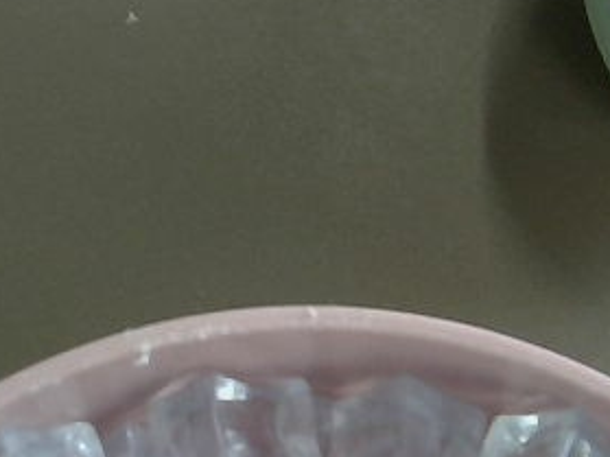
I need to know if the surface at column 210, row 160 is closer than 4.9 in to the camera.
No.
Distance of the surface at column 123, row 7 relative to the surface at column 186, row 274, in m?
Approx. 0.072 m.
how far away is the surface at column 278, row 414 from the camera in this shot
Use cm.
Approx. 16.7 cm.
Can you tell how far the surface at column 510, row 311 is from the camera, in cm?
Approx. 25.7 cm.
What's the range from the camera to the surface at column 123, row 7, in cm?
Approx. 26.6 cm.
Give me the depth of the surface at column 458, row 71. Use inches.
Approx. 10.6 in.
